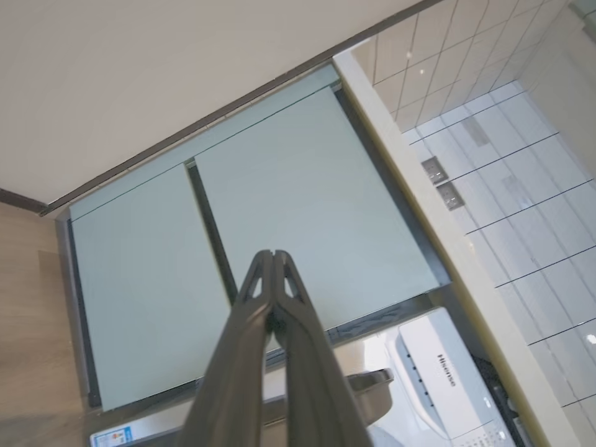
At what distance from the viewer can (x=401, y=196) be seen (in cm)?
60.1

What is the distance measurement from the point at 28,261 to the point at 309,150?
0.78 meters

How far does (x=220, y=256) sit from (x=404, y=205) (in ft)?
1.28

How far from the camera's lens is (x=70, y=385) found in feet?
2.27

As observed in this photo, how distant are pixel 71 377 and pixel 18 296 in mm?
237

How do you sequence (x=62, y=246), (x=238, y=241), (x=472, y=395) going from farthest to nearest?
(x=62, y=246) → (x=238, y=241) → (x=472, y=395)

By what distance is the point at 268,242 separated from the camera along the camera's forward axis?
2.098 feet

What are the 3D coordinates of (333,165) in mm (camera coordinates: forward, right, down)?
(648, 73, -122)

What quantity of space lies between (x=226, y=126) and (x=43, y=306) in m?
0.66

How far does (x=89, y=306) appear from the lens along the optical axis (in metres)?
0.70

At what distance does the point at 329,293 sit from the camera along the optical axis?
58.9 cm

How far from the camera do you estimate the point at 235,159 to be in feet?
2.31

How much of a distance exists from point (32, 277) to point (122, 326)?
0.31 metres

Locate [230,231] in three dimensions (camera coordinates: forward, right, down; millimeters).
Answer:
(663, -151, 19)

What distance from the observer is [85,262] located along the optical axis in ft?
2.41

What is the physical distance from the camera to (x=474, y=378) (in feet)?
1.69

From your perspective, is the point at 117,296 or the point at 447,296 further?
the point at 117,296

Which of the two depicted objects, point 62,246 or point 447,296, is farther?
point 62,246

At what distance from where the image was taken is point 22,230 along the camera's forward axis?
0.75 metres

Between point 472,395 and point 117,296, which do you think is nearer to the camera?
point 472,395

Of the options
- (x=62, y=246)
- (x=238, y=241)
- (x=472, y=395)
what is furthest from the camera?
(x=62, y=246)

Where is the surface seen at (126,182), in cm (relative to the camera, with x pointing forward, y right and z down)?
(76.5, -45.5, -10.8)

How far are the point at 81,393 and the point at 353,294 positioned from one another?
0.71m
